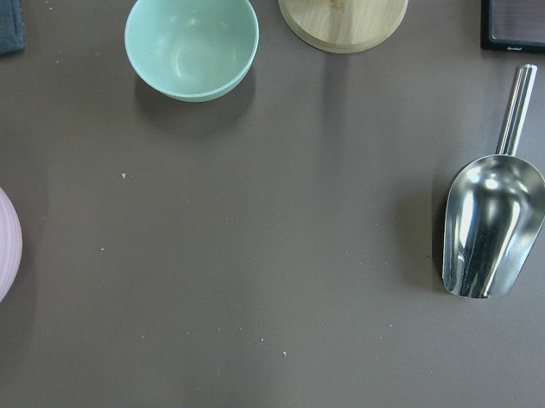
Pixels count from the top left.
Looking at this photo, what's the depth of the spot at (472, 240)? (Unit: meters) roughly 0.408 m
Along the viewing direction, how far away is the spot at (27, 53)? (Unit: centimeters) roughly 45.8 cm
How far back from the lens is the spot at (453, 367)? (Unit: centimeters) roughly 41.0 cm
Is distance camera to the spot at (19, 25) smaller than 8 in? nope
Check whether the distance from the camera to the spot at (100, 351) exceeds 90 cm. nope
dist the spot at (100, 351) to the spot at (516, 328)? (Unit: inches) roughly 17.0 in
